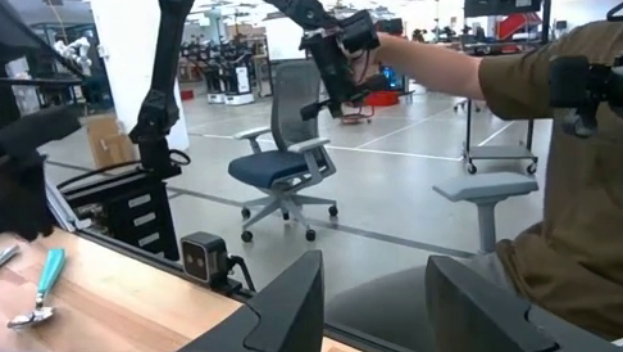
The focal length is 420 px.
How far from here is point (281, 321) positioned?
0.068 meters

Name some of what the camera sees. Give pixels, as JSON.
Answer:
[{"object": "person", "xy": [590, 181]}]

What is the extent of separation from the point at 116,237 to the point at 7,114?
27.1 centimetres

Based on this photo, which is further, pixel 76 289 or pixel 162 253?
pixel 162 253

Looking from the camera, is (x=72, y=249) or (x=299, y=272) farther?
(x=72, y=249)

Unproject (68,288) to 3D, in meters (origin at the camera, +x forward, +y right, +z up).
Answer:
(0.485, -0.278, -0.129)

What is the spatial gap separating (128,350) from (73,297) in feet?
0.458

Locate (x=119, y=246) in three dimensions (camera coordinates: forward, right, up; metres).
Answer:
(0.586, -0.264, -0.097)

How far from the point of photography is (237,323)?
0.067 metres

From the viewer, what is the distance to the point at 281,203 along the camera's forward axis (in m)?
2.668

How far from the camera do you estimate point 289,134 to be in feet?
8.895

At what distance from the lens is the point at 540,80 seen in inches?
21.80

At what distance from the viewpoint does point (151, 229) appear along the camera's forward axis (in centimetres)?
86.6

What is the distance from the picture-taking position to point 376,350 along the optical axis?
336mm

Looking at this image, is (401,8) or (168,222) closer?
(168,222)

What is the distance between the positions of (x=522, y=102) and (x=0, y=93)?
773 mm

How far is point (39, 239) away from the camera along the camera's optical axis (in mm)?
630

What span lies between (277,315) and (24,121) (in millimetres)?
381
